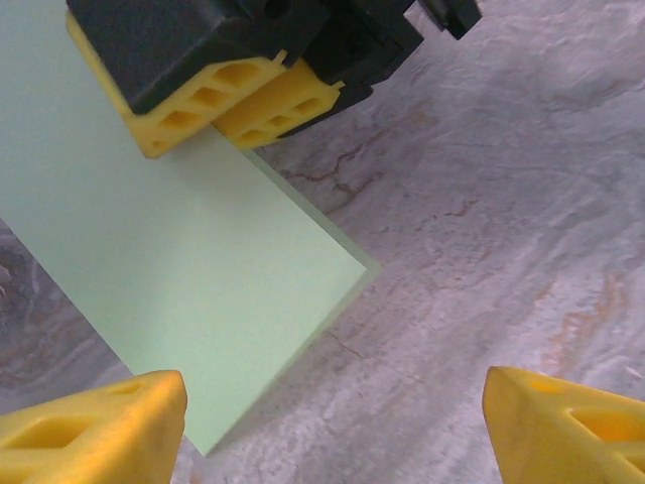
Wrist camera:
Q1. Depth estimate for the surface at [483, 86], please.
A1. 19.1 centimeters

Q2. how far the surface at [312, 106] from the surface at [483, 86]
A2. 10.9 centimeters

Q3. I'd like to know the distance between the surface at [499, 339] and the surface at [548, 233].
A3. 5.2 centimeters

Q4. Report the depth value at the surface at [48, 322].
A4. 16.0 centimeters

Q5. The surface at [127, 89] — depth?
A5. 8.9 centimeters

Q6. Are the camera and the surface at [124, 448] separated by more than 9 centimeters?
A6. No

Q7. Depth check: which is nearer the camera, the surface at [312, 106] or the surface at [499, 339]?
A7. The surface at [312, 106]

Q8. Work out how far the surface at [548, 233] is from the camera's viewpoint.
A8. 16.9 centimeters

